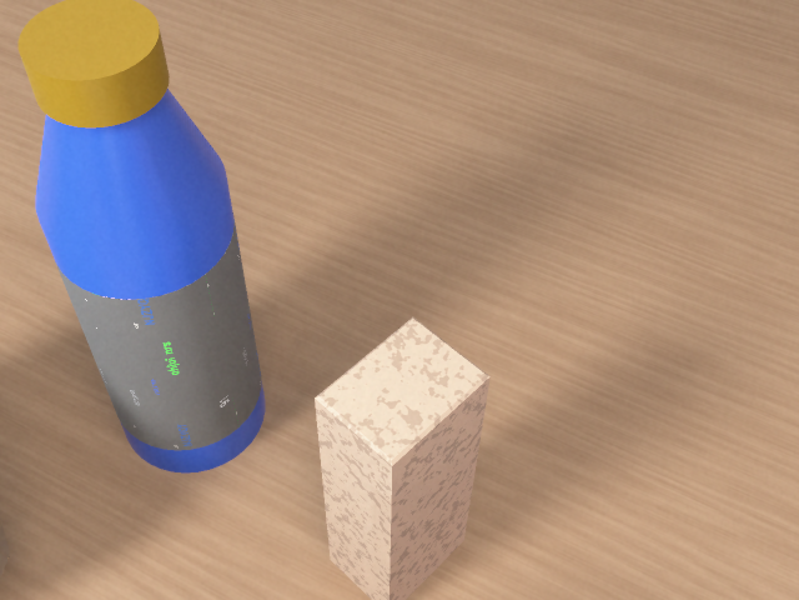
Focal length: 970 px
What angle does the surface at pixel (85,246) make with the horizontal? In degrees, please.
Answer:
approximately 70 deg
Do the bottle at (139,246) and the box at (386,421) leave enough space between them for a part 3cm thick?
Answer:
yes
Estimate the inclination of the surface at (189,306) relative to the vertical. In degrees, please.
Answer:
approximately 0 deg
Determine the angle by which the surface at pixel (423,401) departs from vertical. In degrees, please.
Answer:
approximately 90 deg
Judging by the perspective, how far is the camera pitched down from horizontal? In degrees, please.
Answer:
approximately 52 deg
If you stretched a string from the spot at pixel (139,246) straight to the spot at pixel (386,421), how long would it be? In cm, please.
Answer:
approximately 7cm
